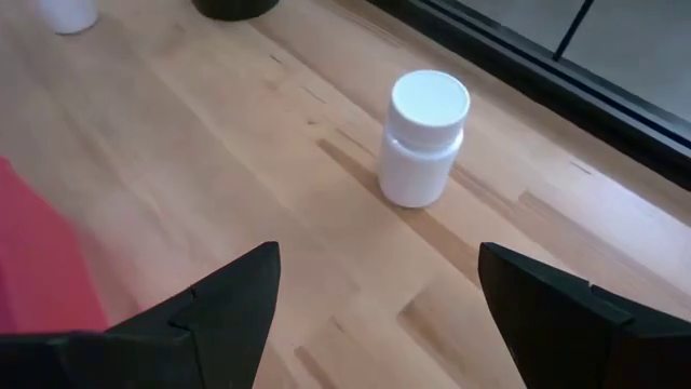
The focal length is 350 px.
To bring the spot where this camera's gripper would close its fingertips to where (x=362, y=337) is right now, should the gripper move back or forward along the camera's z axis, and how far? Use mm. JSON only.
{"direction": "forward", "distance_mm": 64}

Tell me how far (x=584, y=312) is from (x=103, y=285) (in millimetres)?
219

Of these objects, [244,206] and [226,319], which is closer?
[226,319]

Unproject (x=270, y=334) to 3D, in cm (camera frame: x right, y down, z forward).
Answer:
(-4.2, 6.9, 17.4)

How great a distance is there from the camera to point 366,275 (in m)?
0.19

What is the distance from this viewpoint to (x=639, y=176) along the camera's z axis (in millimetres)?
220

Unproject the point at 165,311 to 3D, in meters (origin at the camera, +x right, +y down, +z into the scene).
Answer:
(-0.034, 0.021, 0.064)

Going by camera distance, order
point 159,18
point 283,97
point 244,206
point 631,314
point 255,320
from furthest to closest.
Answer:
1. point 159,18
2. point 283,97
3. point 244,206
4. point 255,320
5. point 631,314

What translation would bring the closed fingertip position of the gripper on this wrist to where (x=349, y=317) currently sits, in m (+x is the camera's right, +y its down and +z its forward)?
(-0.013, 0.043, 0.069)

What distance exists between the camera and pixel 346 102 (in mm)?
259

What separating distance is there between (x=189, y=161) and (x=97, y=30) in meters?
0.19

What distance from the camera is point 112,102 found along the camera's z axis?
26.1cm

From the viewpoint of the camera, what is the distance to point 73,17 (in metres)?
0.29

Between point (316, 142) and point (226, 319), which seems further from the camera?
point (316, 142)

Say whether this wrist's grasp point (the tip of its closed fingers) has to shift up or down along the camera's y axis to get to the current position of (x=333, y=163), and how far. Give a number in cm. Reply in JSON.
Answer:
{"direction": "up", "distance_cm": 4.0}

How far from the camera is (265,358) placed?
0.17 meters

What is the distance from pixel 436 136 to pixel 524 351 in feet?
0.32

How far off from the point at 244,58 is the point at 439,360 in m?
0.26

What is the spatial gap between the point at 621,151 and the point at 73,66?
1.373ft

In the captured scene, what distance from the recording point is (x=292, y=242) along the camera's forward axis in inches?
7.89

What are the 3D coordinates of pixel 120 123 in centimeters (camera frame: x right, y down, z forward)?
(-16.8, -5.2, 25.0)

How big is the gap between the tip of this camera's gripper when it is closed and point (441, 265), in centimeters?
9.4

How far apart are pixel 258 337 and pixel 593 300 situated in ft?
0.24

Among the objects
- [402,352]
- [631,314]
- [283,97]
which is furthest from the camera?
[283,97]

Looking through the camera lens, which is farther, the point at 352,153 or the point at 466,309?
the point at 352,153

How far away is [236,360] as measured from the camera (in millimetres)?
75

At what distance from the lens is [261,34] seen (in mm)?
305
